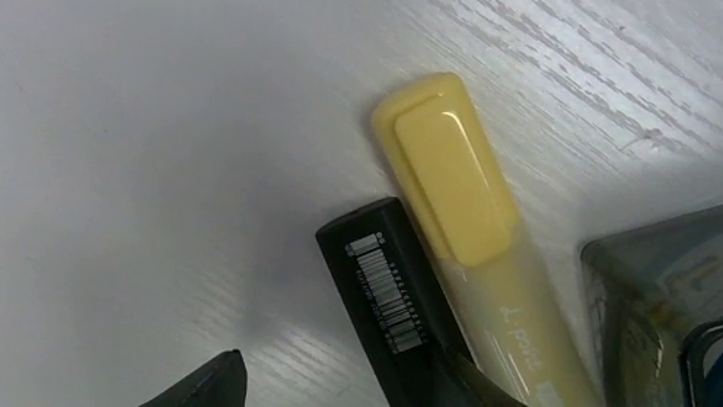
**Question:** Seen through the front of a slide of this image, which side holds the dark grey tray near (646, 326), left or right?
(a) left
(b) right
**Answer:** (b) right

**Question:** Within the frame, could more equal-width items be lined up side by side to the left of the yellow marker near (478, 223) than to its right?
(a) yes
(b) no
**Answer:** (a) yes

